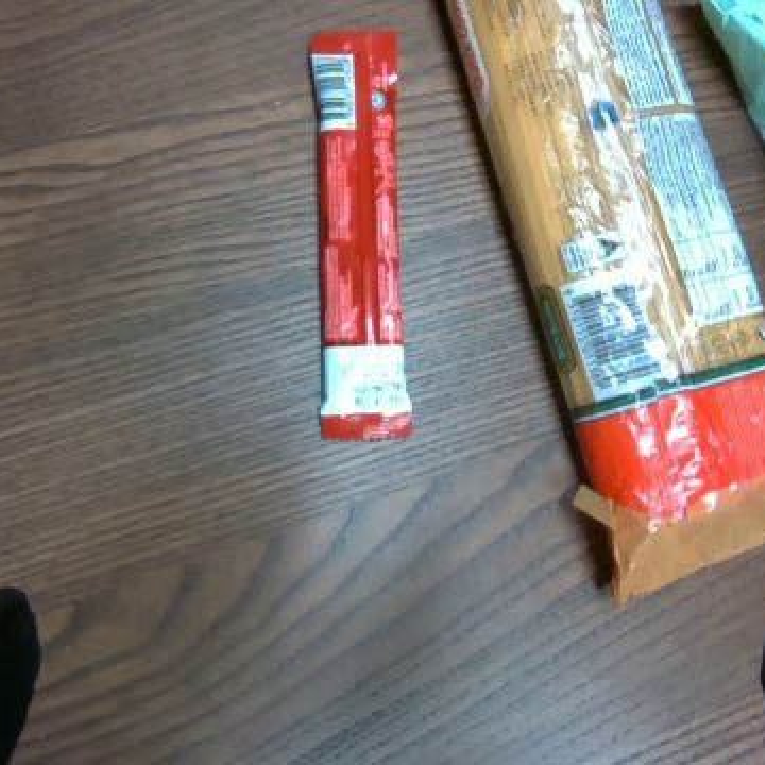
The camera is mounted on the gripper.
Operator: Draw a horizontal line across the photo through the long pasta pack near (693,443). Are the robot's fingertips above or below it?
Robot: below
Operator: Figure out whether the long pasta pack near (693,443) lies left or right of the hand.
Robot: right
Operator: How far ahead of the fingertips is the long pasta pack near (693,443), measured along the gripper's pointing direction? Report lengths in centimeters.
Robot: approximately 14.1 centimeters
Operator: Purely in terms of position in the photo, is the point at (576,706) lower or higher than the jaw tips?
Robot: lower
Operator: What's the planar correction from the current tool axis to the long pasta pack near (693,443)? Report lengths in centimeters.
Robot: right: 10.8 centimeters; down: 5.4 centimeters
